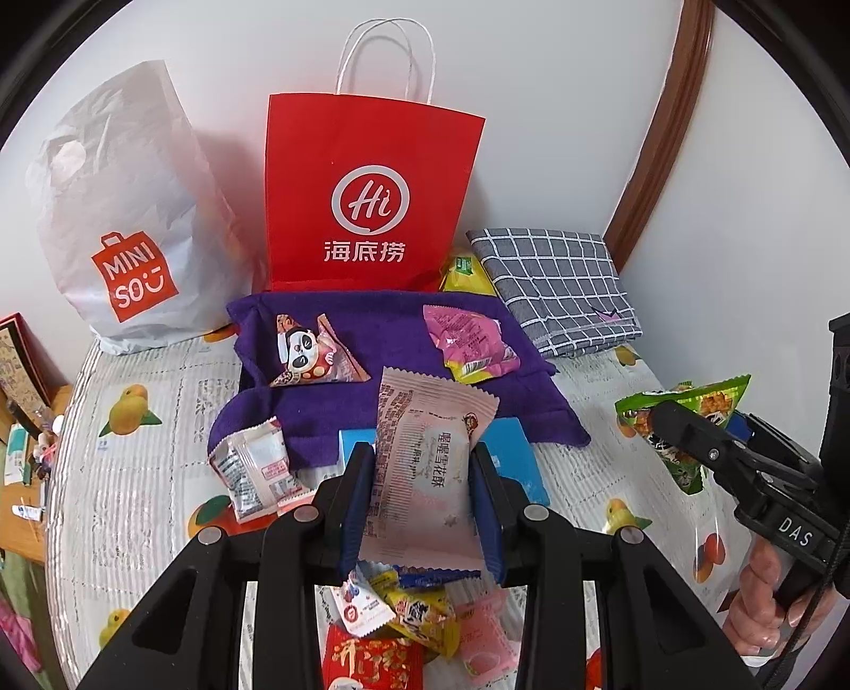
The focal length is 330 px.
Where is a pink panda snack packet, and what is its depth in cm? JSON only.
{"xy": [476, 355], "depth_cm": 35.1}
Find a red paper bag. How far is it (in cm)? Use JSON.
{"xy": [367, 178], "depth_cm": 29.3}
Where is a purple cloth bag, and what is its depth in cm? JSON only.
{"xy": [382, 327], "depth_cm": 40.6}
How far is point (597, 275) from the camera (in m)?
0.557
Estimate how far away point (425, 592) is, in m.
0.182
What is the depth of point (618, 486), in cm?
31.2
